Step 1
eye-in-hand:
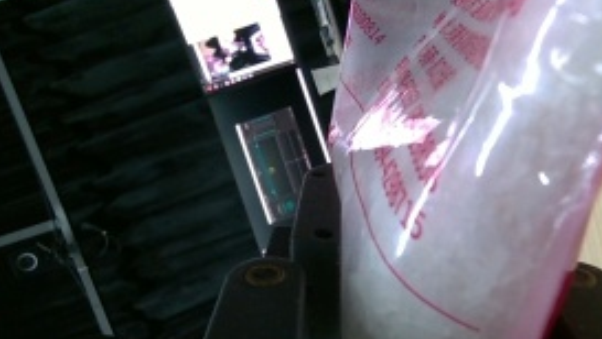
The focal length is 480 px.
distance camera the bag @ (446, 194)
0.06 m
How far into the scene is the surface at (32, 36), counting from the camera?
2.31 m
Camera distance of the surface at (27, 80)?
2.32 m
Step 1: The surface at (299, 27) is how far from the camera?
1.68 m
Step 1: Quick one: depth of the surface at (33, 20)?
2.30 m
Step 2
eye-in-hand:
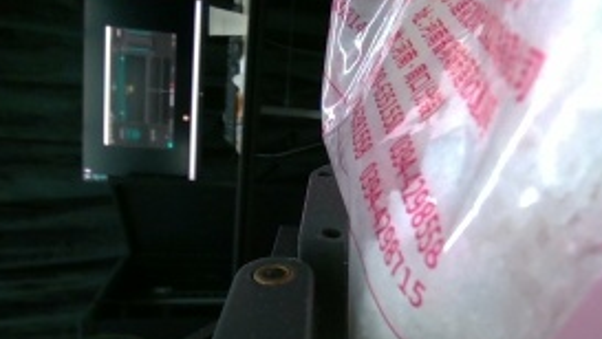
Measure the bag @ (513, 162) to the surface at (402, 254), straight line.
0.02 m
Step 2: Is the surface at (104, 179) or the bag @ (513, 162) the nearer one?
The bag @ (513, 162)
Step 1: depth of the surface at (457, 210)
0.06 m
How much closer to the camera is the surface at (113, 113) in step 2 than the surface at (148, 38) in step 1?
0.56 m
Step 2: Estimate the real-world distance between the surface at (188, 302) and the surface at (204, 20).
0.90 m
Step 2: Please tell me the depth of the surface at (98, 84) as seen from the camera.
1.63 m
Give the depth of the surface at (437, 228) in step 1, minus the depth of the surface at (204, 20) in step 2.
-1.52 m
